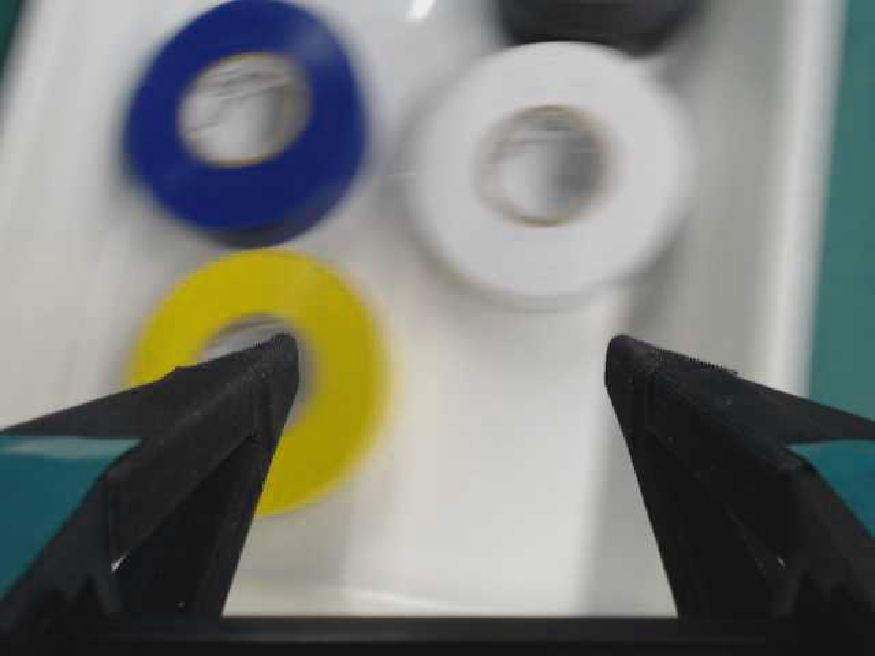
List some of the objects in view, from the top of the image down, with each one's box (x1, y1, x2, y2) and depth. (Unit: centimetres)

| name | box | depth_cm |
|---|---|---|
| blue tape roll | [124, 0, 366, 246] | 25.0 |
| white plastic tray | [0, 0, 841, 614] | 24.4 |
| white tape roll | [412, 42, 692, 308] | 26.0 |
| yellow tape roll | [129, 251, 386, 515] | 23.3 |

